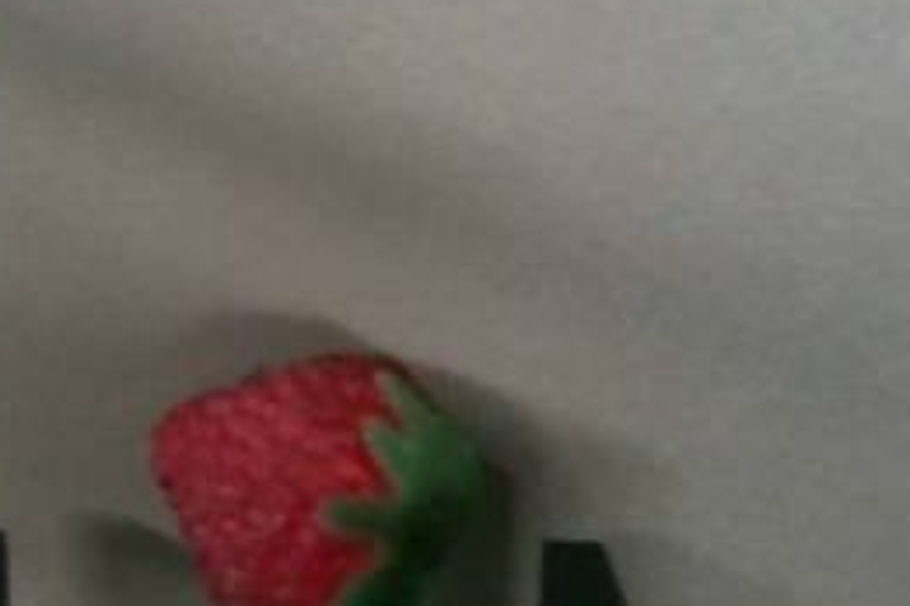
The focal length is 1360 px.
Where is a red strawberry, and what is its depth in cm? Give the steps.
Location: (320, 481)
Opposite edges: (198, 559), (462, 438)
Size in pixels = sqrt((462 - 198)^2 + (559 - 438)^2) = 290 px
True size ≈ 3.1 cm
Distance from the camera = focal length * true size / size in pixels = 1360 * 3.1 / 290 = 14.5 cm
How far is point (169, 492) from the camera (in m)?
0.148
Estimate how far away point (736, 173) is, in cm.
15.0
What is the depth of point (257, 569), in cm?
13.9
